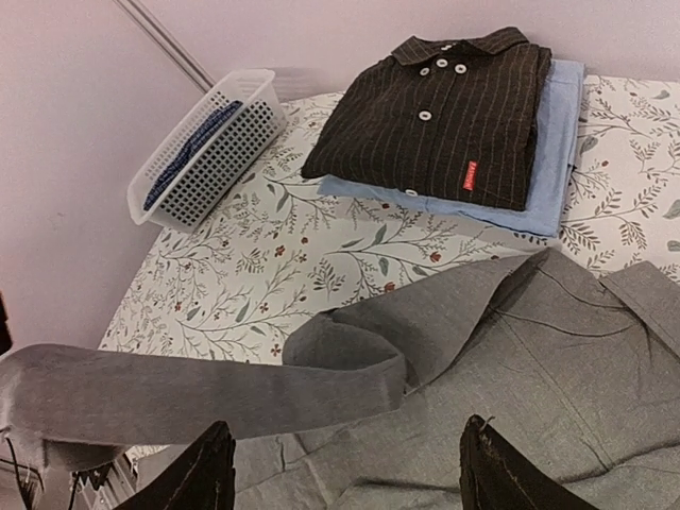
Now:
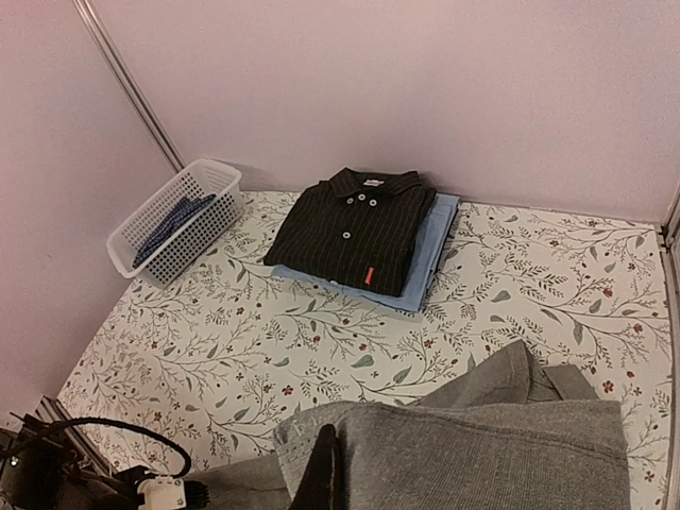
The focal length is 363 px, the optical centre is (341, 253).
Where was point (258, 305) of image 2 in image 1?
[304, 240]
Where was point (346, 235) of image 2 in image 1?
[425, 115]
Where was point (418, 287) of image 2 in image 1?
[551, 193]
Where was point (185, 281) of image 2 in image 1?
[216, 219]
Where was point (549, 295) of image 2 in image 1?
out of view
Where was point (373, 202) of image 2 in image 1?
[461, 68]
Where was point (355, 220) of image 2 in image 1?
[436, 94]
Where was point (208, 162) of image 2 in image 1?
[241, 72]
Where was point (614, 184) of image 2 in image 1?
out of view
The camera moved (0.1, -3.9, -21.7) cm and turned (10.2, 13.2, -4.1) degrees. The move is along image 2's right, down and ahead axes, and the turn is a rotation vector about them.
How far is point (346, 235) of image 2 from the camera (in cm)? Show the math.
In image 1: (425, 115)
Lens distortion: too large to triangulate
Depth by eye ≈ 56.2 cm
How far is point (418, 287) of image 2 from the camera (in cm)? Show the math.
In image 1: (551, 193)
Lens distortion: too large to triangulate
Depth by eye ≈ 52.4 cm
